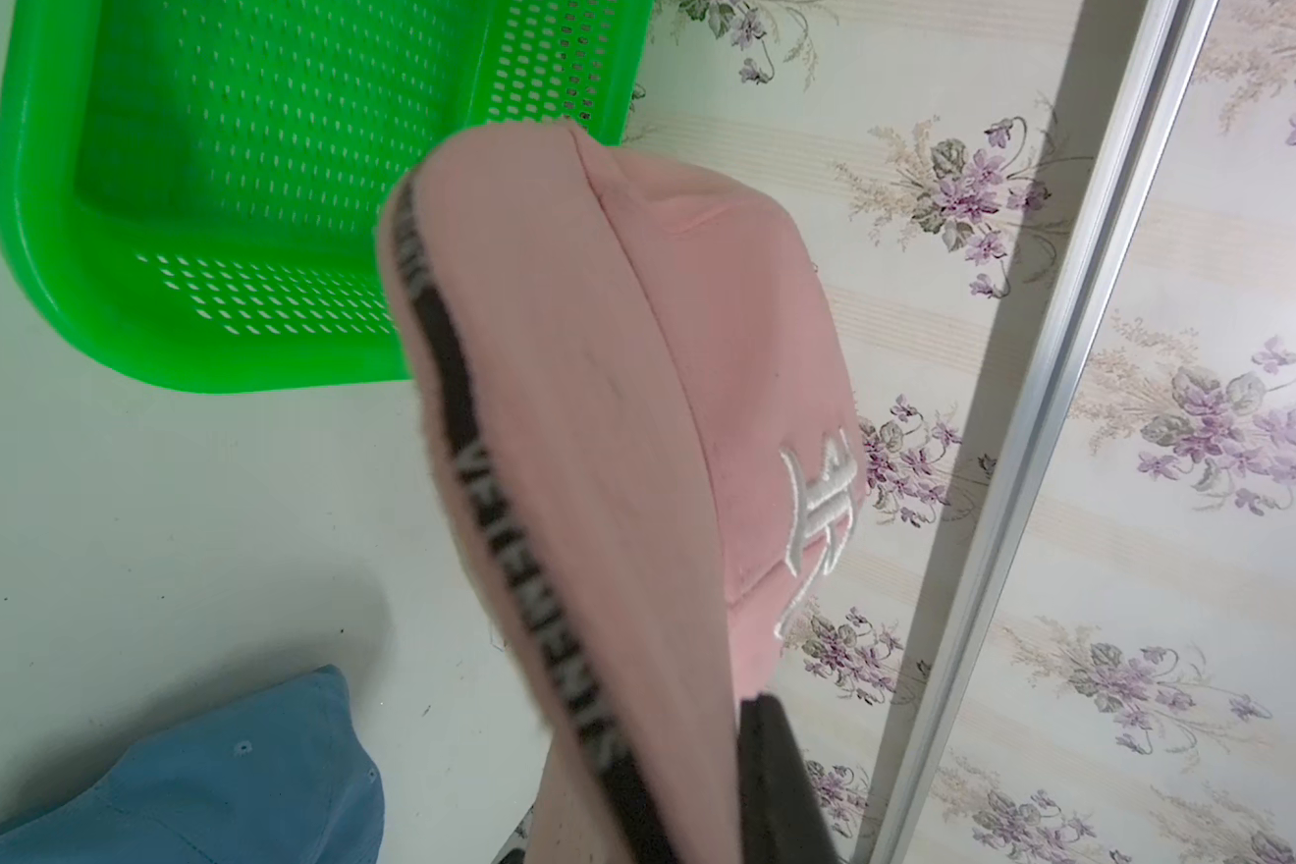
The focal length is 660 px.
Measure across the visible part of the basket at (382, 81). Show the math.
Real size ≈ 27.4 cm
Endpoints: (4, 81), (632, 81)
Apparent size = 632 - 4 = 628 px
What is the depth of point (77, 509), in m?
0.296
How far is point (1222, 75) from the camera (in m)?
0.354
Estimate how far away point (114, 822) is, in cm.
28.9
